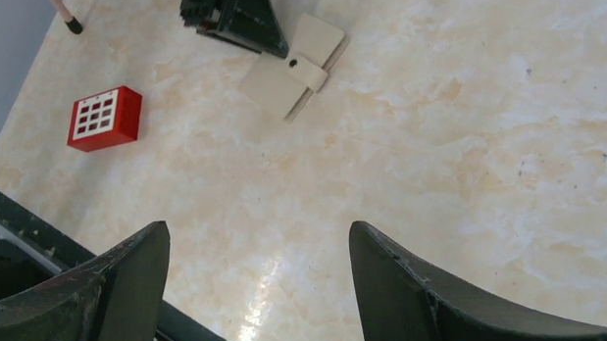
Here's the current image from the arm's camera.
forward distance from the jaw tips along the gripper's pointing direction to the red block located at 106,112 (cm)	31
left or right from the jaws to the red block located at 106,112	left
